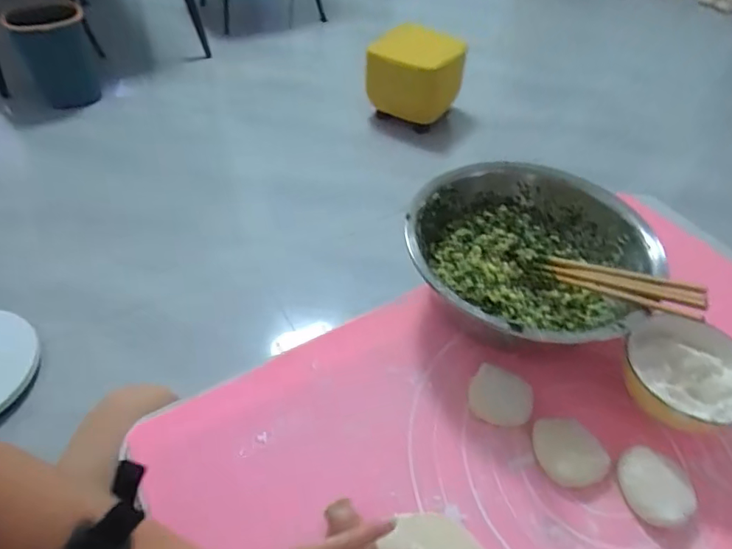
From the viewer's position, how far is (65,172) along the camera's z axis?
1.622 m

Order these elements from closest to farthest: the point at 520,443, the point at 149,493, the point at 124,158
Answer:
1. the point at 149,493
2. the point at 520,443
3. the point at 124,158

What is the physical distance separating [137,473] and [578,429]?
0.376 m

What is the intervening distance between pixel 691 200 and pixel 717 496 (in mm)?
1509

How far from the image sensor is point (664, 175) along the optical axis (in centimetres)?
172.5

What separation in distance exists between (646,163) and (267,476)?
1.770 metres

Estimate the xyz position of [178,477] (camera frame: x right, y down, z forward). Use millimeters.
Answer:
(-160, 174, 432)

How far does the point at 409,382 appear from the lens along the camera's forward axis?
512mm

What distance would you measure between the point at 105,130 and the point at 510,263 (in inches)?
54.79

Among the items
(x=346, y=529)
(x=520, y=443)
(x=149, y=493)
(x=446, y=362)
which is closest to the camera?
(x=346, y=529)

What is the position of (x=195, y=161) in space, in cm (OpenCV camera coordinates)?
(-51.5, -34.3, 153.5)

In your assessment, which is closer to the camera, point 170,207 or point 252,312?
point 252,312

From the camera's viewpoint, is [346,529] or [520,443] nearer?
[346,529]

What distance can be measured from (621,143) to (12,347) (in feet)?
6.187

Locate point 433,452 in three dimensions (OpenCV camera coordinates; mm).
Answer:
(61, 163, 465)

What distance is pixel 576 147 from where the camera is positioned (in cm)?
185.2

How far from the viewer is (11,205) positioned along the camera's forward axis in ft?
5.739

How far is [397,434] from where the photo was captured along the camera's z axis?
47.5cm

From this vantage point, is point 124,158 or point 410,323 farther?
point 124,158

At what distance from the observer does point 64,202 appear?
5.419ft

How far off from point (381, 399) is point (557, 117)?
1716 millimetres

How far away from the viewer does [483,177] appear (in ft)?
2.058

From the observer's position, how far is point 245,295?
4.345 ft
